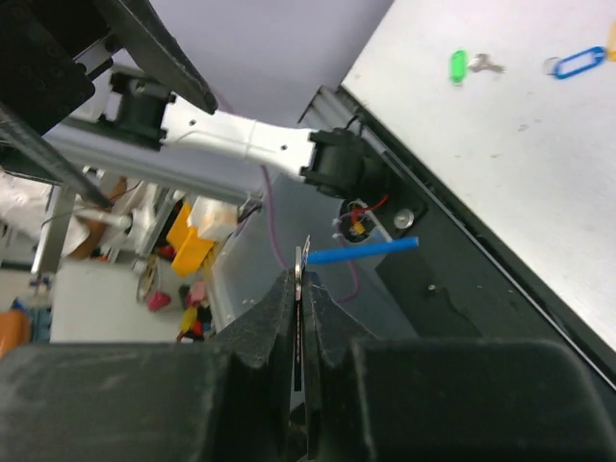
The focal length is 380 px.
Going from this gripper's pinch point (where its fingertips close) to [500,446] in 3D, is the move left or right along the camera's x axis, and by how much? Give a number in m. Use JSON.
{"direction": "right", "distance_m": 0.017}

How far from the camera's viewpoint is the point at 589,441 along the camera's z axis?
0.028 meters

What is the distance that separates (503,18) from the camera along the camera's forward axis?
1.589 ft

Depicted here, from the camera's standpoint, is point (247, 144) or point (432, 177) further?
point (432, 177)

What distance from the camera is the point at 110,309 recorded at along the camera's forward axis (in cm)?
254.5

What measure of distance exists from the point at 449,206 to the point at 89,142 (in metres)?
0.591

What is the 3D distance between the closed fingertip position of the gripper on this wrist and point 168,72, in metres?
0.106

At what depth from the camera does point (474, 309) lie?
0.438 metres

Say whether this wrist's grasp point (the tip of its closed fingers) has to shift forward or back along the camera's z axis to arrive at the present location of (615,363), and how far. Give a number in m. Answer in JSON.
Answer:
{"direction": "forward", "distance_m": 0.183}

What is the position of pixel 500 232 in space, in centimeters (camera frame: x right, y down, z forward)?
(22.4, 0.3, 43.4)

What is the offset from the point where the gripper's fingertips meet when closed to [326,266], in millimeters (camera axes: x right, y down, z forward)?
(39, 44, 503)

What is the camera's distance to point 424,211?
1.689 feet

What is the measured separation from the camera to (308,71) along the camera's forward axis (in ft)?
2.420

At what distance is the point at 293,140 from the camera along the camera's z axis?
0.494m

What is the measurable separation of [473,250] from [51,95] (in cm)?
43.4

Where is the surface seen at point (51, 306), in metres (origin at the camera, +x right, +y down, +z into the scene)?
(-1.641, 0.496, 2.416)

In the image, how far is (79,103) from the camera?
195 mm

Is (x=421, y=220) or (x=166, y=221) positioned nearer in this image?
(x=421, y=220)

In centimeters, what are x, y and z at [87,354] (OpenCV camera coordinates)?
(-1.9, 1.1, 3.2)

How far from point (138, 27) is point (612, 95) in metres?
0.437

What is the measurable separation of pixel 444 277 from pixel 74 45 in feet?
1.430

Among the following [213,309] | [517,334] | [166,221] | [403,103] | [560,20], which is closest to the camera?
[517,334]

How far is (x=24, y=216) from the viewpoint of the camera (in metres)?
1.185

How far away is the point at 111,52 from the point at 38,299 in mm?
2852

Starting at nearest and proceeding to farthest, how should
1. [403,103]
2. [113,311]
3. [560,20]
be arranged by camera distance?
[560,20]
[403,103]
[113,311]

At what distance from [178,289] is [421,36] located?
2.532m

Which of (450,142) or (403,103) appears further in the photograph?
(403,103)
